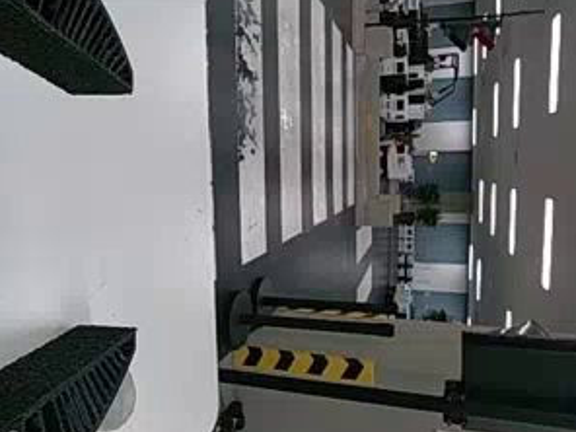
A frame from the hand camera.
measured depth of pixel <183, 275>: 0.53 metres
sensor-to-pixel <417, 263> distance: 13.30 metres
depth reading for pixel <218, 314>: 2.25 metres
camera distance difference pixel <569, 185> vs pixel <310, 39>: 1.07 metres
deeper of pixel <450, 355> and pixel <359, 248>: pixel <359, 248>
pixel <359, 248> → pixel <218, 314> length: 5.01 metres
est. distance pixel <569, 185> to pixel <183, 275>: 5.59 metres
